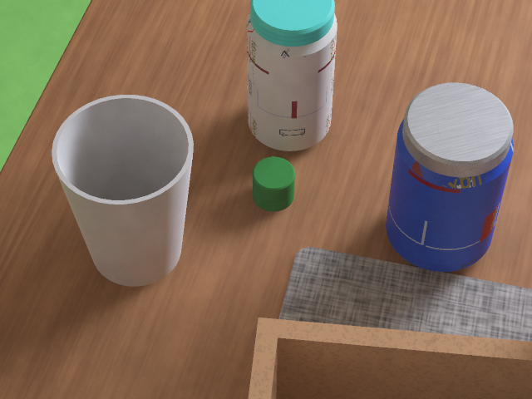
Quick check: how far is the cylinder at (273, 184) from the surface at (325, 341) (millimeters)? 205 mm
Range to the cup at (124, 168) (millimeters)? 860 mm
Which is further off, the surface at (45, 51) or the cylinder at (273, 184)? the surface at (45, 51)
